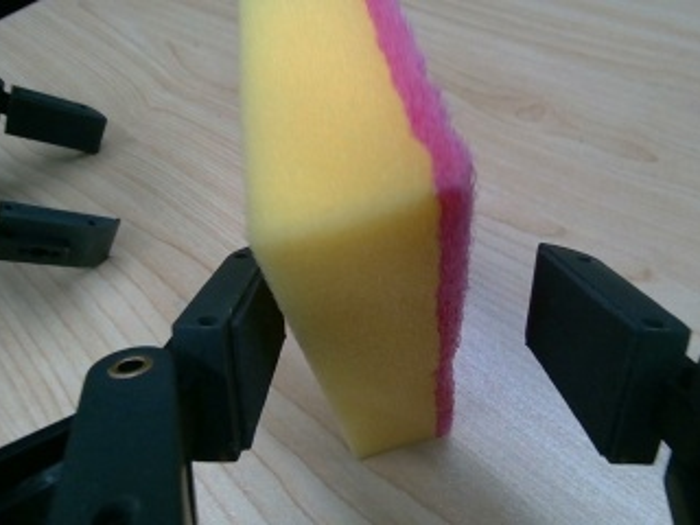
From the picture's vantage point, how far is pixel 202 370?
7.3cm

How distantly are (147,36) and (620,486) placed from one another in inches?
14.20

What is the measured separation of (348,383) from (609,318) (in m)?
0.051

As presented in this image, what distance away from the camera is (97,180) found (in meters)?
0.244

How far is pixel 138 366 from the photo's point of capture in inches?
2.77

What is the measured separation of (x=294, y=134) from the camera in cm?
6.6

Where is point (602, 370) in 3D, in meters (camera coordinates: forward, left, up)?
(0.078, -0.042, -0.018)

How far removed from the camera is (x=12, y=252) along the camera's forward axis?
18.0cm

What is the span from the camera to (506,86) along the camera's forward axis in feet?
0.777

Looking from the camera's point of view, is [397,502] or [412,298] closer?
[412,298]

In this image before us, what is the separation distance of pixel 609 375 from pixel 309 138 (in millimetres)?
60

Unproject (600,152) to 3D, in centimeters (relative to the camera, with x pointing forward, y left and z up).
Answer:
(20.2, -10.9, 4.8)

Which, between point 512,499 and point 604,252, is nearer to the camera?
point 512,499

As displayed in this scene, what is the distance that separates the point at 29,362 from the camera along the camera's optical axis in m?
0.184

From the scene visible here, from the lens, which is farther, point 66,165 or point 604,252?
point 66,165

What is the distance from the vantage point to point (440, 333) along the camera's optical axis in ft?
0.274

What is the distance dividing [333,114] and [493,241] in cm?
13.1

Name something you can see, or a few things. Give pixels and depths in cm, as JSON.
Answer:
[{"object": "sponge", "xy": [344, 219], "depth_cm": 5.9}]
